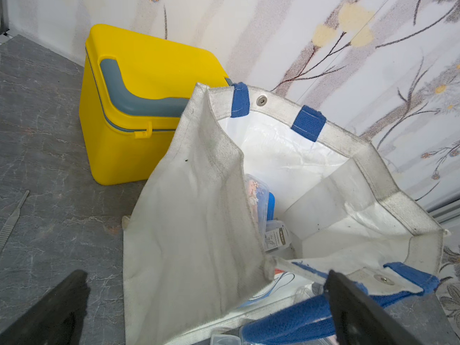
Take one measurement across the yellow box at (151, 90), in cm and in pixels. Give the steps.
Real size ≈ 19.9 cm
Opposite edges: (128, 181), (164, 39)
Size in the image = √((164 - 128)² + (181 - 39)²) = 146 px
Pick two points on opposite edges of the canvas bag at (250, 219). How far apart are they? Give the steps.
Real size ≈ 36.4 cm
Opposite edges: (123, 223), (427, 214)
Size in the image = √((427 - 123)² + (223 - 214)²) = 304 px
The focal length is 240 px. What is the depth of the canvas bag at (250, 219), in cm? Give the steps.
Distance = focal length · real size / size in the image = 240 · 36.4 / 304 = 28.7 cm
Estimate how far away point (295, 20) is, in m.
0.419
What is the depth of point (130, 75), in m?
0.268
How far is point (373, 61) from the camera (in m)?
0.457
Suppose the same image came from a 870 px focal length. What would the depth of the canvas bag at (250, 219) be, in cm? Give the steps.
Distance = focal length · real size / size in the image = 870 · 36.4 / 304 = 104.2 cm
